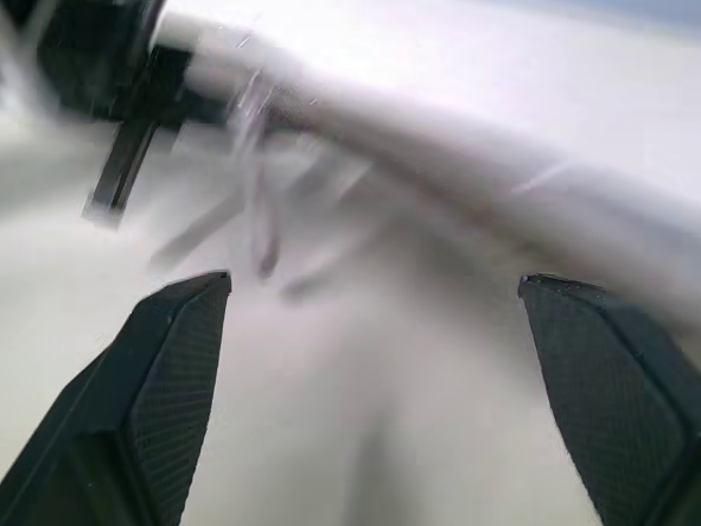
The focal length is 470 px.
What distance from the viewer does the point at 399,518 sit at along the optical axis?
0.137m

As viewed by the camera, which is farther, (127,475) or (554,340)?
(554,340)

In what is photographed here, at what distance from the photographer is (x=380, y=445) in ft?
0.504

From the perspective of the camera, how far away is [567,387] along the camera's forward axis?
83 millimetres

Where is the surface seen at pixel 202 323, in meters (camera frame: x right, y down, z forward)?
(-0.026, 0.011, 0.082)

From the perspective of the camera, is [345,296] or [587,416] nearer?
[587,416]

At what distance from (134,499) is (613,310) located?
7.5 centimetres

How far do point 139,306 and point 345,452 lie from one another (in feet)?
0.324

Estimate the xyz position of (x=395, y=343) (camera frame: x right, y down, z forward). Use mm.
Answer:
(17, 31, 184)

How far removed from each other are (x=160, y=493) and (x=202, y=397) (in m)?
0.018

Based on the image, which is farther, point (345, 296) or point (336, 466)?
point (345, 296)

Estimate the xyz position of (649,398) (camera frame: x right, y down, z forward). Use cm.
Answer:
(3.9, 1.8, 6.2)

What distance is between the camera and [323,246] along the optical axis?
0.221 m

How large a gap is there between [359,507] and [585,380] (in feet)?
0.292

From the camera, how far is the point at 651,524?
0.206ft

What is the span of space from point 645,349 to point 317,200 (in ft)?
0.620

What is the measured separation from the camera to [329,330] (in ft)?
0.615

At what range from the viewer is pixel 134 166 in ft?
0.636

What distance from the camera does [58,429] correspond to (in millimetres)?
56

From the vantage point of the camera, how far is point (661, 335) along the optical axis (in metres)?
0.070

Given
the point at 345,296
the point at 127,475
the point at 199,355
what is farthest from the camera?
the point at 345,296

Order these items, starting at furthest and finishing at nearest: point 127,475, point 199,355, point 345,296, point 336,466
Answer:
point 345,296 → point 336,466 → point 199,355 → point 127,475
